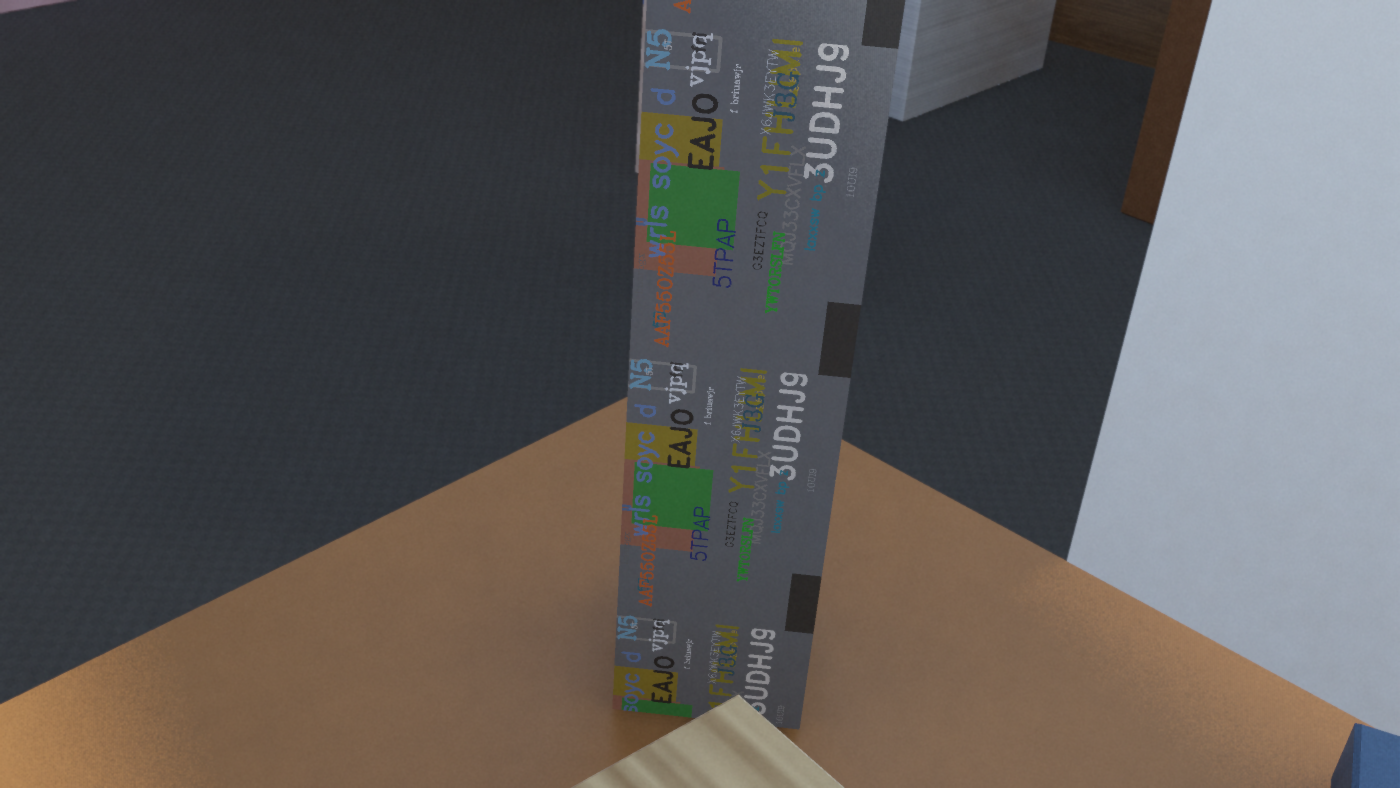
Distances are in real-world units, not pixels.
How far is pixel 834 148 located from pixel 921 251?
1.964m

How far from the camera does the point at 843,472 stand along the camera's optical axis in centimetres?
38.6

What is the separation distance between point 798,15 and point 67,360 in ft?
5.626

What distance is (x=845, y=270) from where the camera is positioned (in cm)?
24.6

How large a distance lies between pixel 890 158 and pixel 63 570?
1.529m

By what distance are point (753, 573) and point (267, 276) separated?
1794mm

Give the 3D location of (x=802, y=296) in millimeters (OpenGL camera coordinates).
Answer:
(18, 17, -249)

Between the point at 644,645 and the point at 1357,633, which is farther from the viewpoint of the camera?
the point at 1357,633

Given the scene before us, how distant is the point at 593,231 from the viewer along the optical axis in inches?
84.52

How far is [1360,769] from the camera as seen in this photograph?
28.0 centimetres

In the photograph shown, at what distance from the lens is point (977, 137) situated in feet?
8.451

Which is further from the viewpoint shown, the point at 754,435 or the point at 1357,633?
the point at 1357,633

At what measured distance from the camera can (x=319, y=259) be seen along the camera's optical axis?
2.013 metres

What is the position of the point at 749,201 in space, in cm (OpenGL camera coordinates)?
(0.8, 3.2, -24.0)

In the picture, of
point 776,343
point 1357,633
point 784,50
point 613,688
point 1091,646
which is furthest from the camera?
point 1357,633

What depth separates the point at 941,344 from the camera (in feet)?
6.326

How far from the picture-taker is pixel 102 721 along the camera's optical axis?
0.293m

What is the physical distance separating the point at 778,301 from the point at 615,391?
1.528 m

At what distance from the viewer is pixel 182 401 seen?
1.689 meters

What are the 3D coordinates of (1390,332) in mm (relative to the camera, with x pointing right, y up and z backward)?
(301, 27, -626)

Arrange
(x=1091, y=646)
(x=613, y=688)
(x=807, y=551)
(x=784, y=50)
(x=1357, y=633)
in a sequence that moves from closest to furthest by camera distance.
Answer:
(x=784, y=50) < (x=807, y=551) < (x=613, y=688) < (x=1091, y=646) < (x=1357, y=633)

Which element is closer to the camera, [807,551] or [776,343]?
[776,343]

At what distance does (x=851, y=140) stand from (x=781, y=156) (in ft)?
0.038
